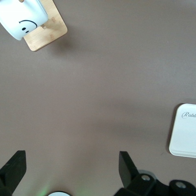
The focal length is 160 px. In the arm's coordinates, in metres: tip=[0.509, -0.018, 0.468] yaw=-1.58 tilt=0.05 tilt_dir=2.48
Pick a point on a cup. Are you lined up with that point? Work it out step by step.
Cup: at (20, 18)
Where the gripper would land: (83, 100)
Gap right in the picture ≈ -0.112 m
Gap up in the picture ≈ 0.205 m
Picture right, in the arm's axes = (cos(yaw), sin(yaw)) = (cos(-1.58), sin(-1.58)) = (-0.009, -1.000)
Picture up, in the arm's axes = (-sin(yaw), cos(yaw)) = (1.000, -0.009)
Move = gap right × picture right + gap up × picture up = -0.112 × (-0.009, -1.000) + 0.205 × (1.000, -0.009) = (0.206, 0.110) m
Goal = tip + move = (0.509, -0.018) + (0.206, 0.110) = (0.715, 0.092) m
Length of the move = √(0.206² + 0.110²) = 0.234 m
Lined up (within 0.02 m)? 0.234 ≥ 0.02, so no
